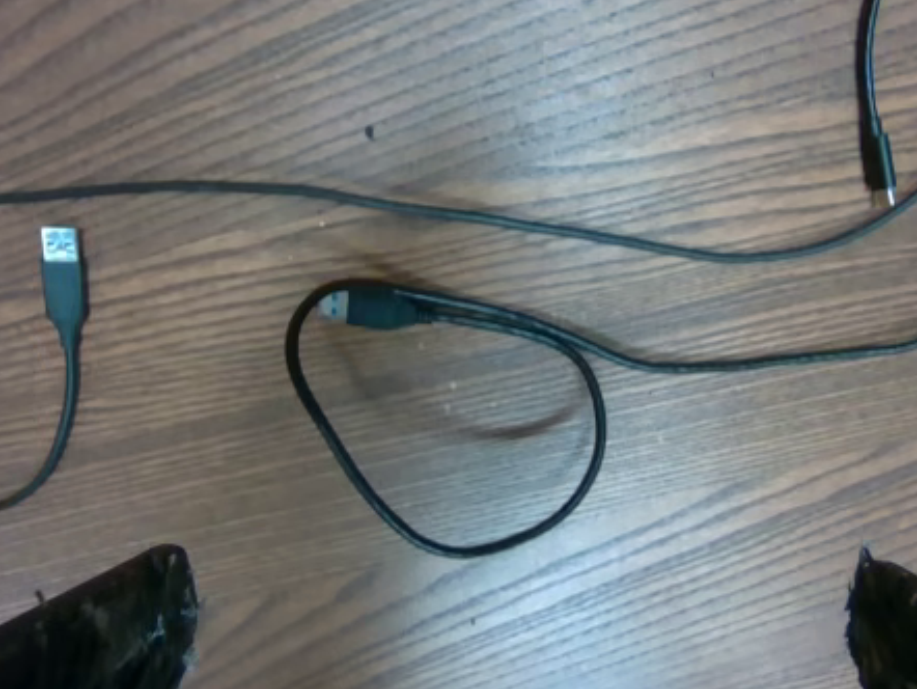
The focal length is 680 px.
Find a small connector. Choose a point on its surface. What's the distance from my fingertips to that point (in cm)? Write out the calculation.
Where the fingertips would meet: pixel (526, 588), depth: about 9.5 cm
Small connector: pixel (63, 264), depth: about 26.7 cm
Ahead = object depth - fingertip depth = 26.7 - 9.5 = 17.2 cm
Right of the fingertips: about -18.7 cm
Down from the fingertips: about -6.8 cm
Straight-line distance = sqrt(ahead^2 + right^2 + down^2) = sqrt(17.2^2 + (-18.7)^2 + (-6.8)^2) = 26.3 cm
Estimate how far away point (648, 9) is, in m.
0.27
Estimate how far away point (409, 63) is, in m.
0.27
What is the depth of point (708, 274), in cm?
29.5
